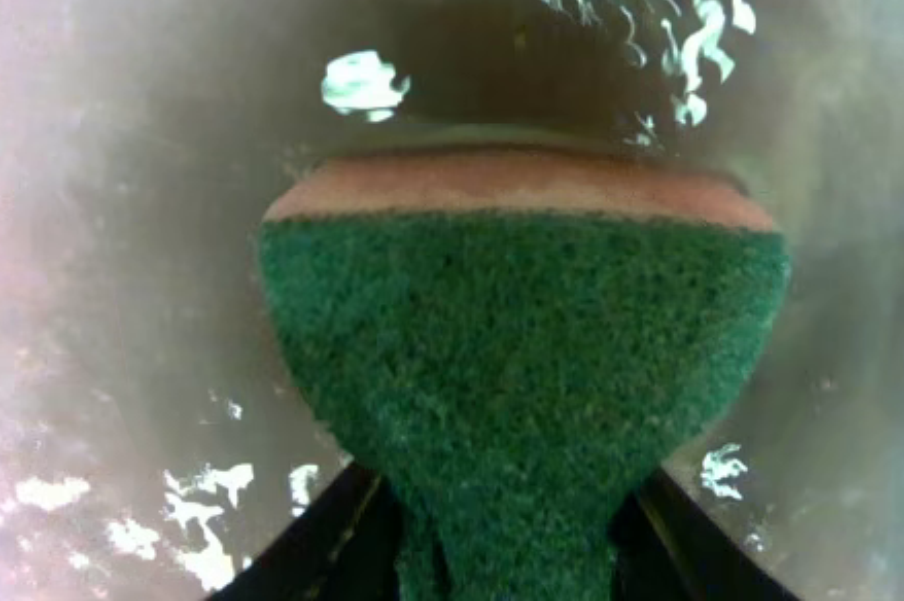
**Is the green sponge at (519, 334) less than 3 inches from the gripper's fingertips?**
Yes

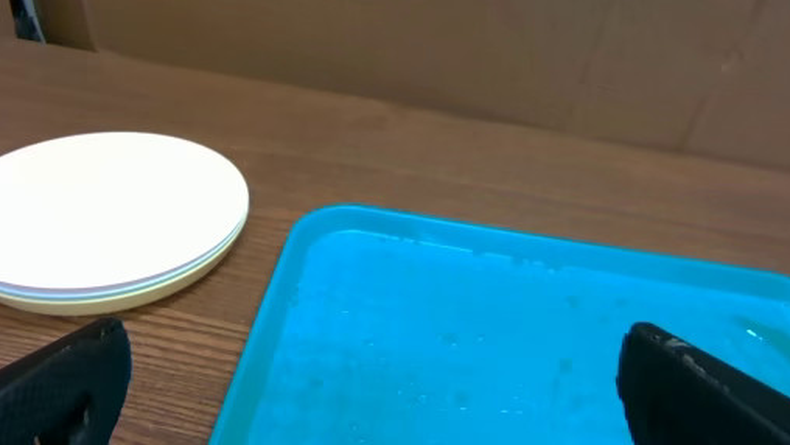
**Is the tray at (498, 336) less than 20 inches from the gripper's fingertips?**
Yes

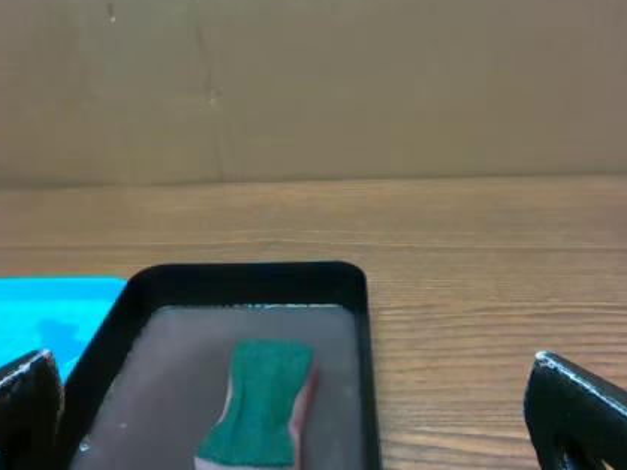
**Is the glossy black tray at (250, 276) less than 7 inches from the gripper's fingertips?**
No

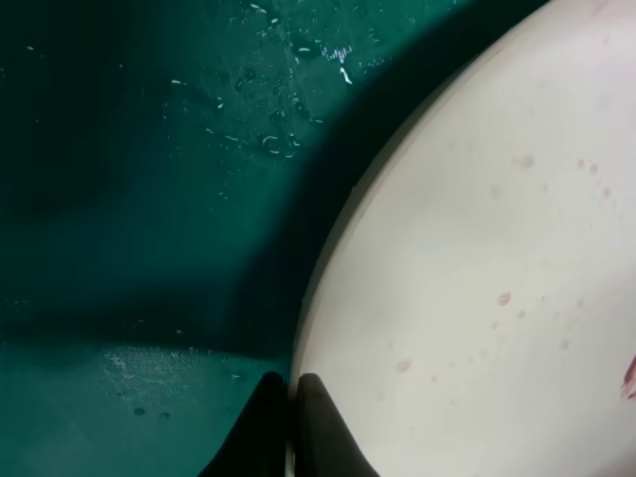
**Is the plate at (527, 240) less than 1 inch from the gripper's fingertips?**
No

